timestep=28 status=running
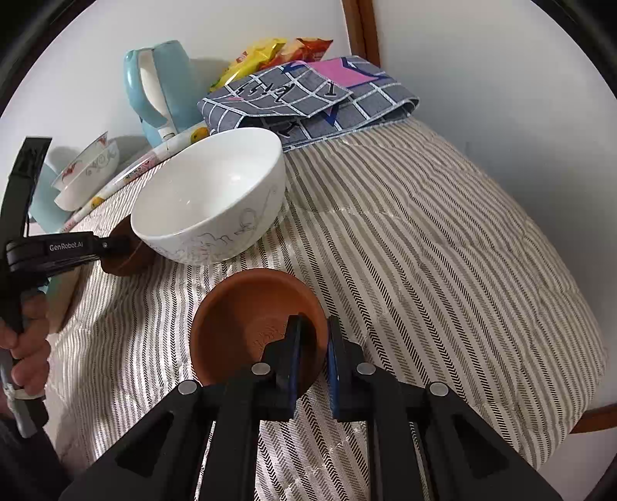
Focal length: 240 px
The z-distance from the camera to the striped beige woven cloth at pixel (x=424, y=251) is 15.0 centimeters.
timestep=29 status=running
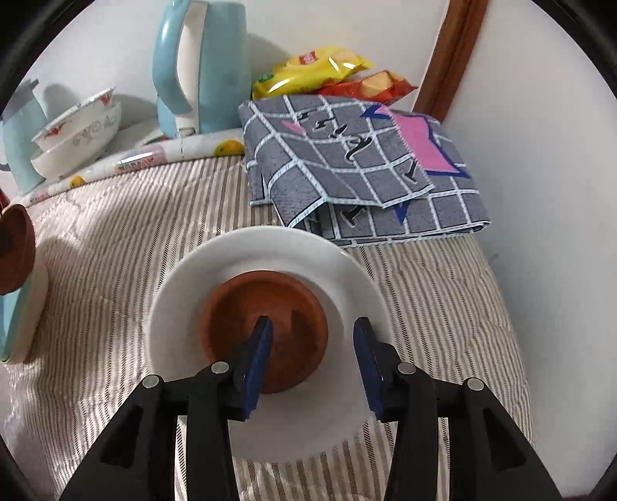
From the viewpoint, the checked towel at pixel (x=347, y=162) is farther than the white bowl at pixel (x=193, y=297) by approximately 9.6 centimeters.
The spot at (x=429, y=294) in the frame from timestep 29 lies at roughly 19.7 centimeters from the camera.
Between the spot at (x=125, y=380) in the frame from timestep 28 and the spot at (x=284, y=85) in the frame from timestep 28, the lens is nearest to the spot at (x=125, y=380) in the frame from timestep 28.
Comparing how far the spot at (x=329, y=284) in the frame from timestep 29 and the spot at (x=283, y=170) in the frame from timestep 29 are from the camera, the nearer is the spot at (x=329, y=284) in the frame from timestep 29.
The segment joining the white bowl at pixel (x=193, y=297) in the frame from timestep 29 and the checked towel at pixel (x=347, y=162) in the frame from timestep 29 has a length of 18.2 centimeters.
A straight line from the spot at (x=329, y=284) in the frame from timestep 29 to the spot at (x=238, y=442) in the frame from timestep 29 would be 9.9 centimeters long.
